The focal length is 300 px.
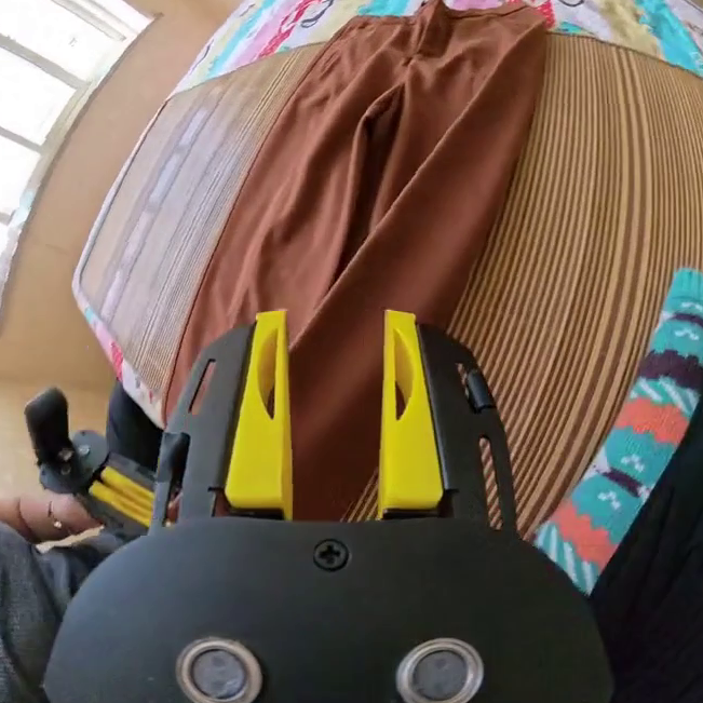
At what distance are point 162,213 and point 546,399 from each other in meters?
0.768

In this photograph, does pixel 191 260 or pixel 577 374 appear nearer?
pixel 577 374

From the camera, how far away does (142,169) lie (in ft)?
2.232

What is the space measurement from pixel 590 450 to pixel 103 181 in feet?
5.565

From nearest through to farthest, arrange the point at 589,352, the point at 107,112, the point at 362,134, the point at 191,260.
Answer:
1. the point at 589,352
2. the point at 362,134
3. the point at 191,260
4. the point at 107,112

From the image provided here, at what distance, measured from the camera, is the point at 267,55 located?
19.20 inches

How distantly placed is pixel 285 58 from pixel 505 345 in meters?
0.708

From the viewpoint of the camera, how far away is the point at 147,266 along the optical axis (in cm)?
55.5

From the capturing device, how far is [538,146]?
247 mm

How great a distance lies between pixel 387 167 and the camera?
0.304 meters

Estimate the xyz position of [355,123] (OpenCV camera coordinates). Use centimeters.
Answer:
(1.0, -30.3, 33.6)

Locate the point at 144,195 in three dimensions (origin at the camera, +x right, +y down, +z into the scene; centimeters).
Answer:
(-56.0, -41.1, 63.3)

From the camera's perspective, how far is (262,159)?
0.417m

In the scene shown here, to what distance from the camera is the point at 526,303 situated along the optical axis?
0.814 feet

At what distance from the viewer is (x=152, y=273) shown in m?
0.538

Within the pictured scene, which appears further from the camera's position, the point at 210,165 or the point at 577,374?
the point at 210,165

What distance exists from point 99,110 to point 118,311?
1071 mm

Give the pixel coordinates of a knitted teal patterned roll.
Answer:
[654,429]
